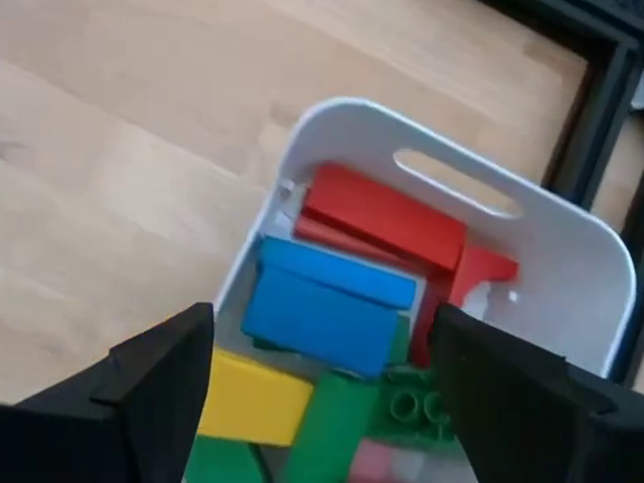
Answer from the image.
Give the depth of the white tray at (x=578, y=270) relative to the camera. Answer in centimetres.
19
Give the depth of the point at (x=401, y=460) relative to the camera. Answer in centimetres.
22
Give the depth of the point at (x=582, y=240) relative to the camera. Answer in centimetres.
18
Give the depth of the point at (x=12, y=423) relative to the camera. Answer in centimetres.
4
